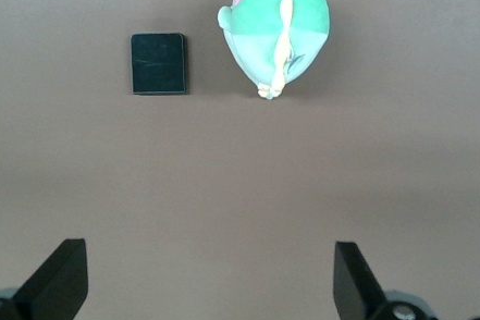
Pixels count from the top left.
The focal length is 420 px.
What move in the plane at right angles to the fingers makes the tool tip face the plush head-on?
45 mm right / 101 mm up
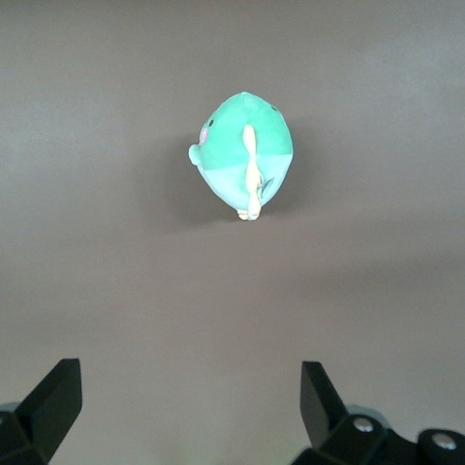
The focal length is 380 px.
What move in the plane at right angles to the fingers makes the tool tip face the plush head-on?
36 mm right / 112 mm up
